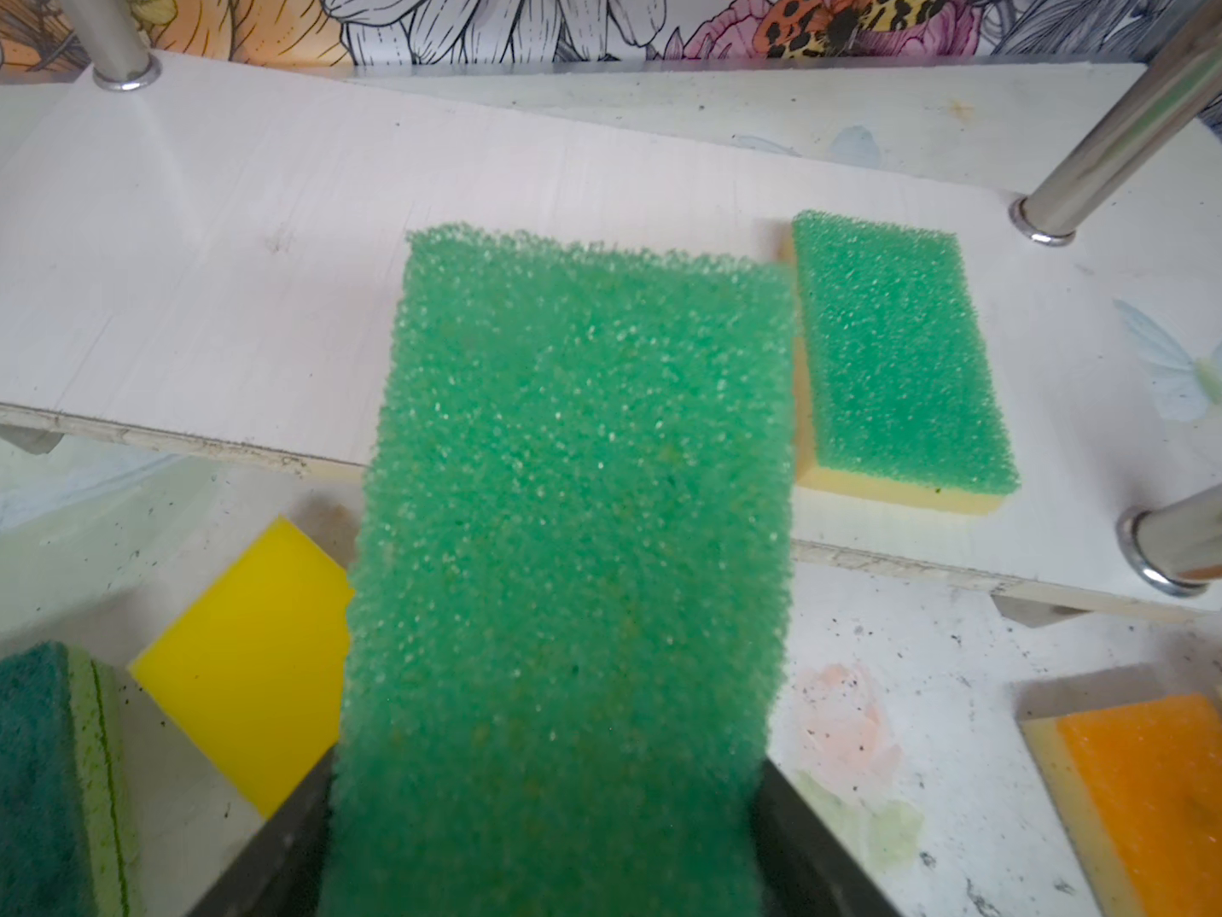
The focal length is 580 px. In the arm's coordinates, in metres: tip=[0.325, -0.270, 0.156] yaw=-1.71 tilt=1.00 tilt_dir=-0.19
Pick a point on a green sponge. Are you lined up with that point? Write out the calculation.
Green sponge: pixel (567, 614)
Going straight down, the gripper lands at: (540, 781)
Offset right in the picture ≈ 0.002 m
Offset up in the picture ≈ 0.020 m
Picture right, in the arm's axes = (cos(yaw), sin(yaw)) = (cos(-1.71), sin(-1.71)) = (-0.139, -0.990)
Picture up, in the arm's axes = (-sin(yaw), cos(yaw)) = (0.990, -0.139)
Move = offset right × picture right + offset up × picture up = 0.002 × (-0.139, -0.990) + 0.020 × (0.990, -0.139) = (0.020, -0.005) m
Goal = tip + move = (0.325, -0.270) + (0.020, -0.005) = (0.345, -0.275) m
Length of the move = √(0.020² + (-0.005)²) = 0.021 m
Lined up (within 0.02 m)? 0.021 ≥ 0.02, so no
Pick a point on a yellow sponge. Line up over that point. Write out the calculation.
Yellow sponge: pixel (243, 668)
Going straight down, the gripper lands at: (540, 781)
Offset right in the picture ≈ -0.095 m
Offset up in the picture ≈ 0.038 m
Picture right, in the arm's axes = (cos(yaw), sin(yaw)) = (cos(-1.71), sin(-1.71)) = (-0.139, -0.990)
Picture up, in the arm's axes = (-sin(yaw), cos(yaw)) = (0.990, -0.139)
Move = offset right × picture right + offset up × picture up = -0.095 × (-0.139, -0.990) + 0.038 × (0.990, -0.139) = (0.051, 0.089) m
Goal = tip + move = (0.325, -0.270) + (0.051, 0.089) = (0.376, -0.181) m
Length of the move = √(0.051² + 0.089²) = 0.103 m
Lined up already (within 0.02 m)? 0.103 ≥ 0.02, so no
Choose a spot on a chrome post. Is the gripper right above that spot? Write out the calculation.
Chrome post: pixel (1171, 550)
Going straight down, the gripper lands at: (540, 781)
Offset right in the picture ≈ 0.221 m
Offset up in the picture ≈ 0.065 m
Picture right, in the arm's axes = (cos(yaw), sin(yaw)) = (cos(-1.71), sin(-1.71)) = (-0.139, -0.990)
Picture up, in the arm's axes = (-sin(yaw), cos(yaw)) = (0.990, -0.139)
Move = offset right × picture right + offset up × picture up = 0.221 × (-0.139, -0.990) + 0.065 × (0.990, -0.139) = (0.034, -0.228) m
Goal = tip + move = (0.325, -0.270) + (0.034, -0.228) = (0.359, -0.498) m
Length of the move = √(0.034² + (-0.228)²) = 0.231 m
Lined up (within 0.02 m)? 0.231 ≥ 0.02, so no
